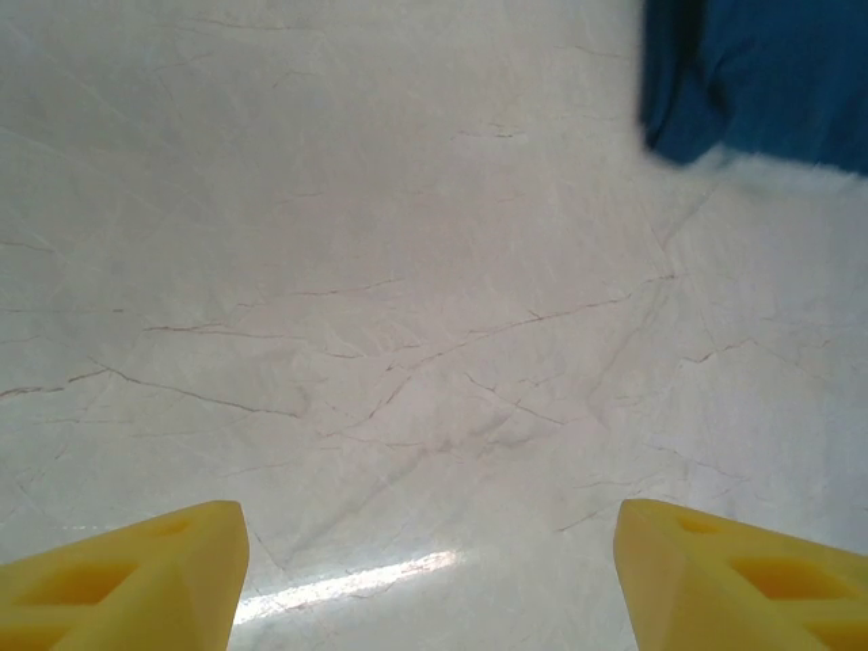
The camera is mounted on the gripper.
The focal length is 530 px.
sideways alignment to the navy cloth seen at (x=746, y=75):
16 centimeters right
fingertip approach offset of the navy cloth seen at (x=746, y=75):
22 centimeters
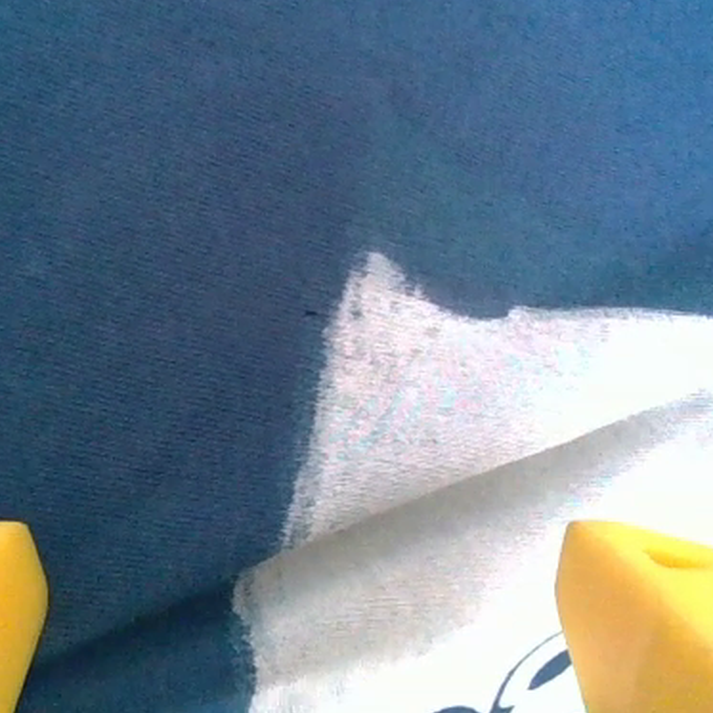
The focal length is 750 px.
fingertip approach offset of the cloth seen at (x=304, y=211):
3 centimeters
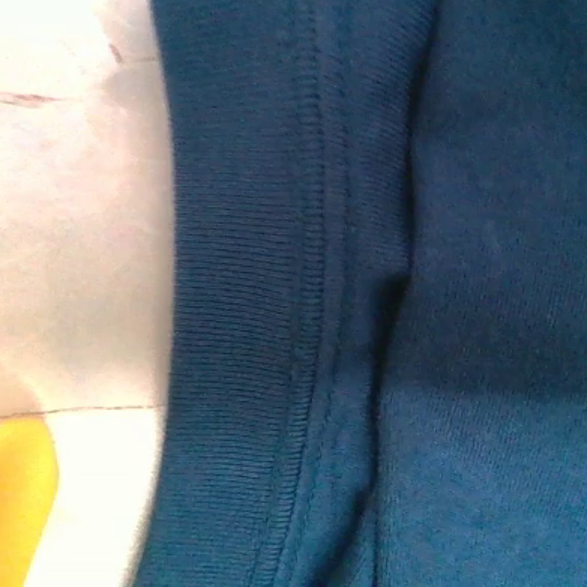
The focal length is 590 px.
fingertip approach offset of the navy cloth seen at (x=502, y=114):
2 centimeters
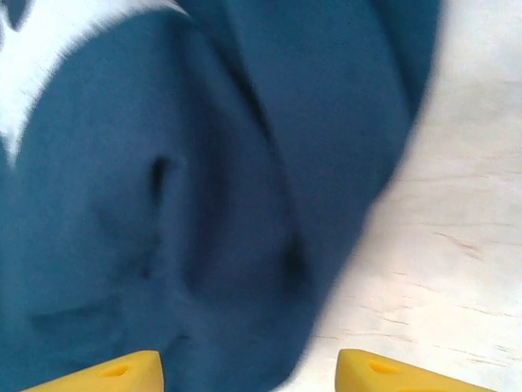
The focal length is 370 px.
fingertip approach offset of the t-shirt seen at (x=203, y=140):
11 centimeters
